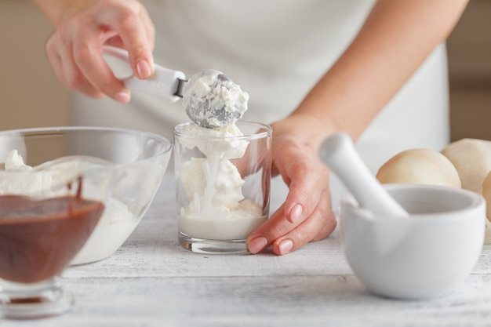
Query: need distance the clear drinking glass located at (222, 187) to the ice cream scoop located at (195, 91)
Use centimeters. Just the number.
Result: 8.0
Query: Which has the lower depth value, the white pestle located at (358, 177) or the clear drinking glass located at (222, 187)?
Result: white pestle
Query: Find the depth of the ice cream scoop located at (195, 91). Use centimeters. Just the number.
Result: 93.9
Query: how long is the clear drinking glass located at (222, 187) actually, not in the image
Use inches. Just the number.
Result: 4.3
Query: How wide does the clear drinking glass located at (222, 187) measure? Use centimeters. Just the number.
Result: 7.7
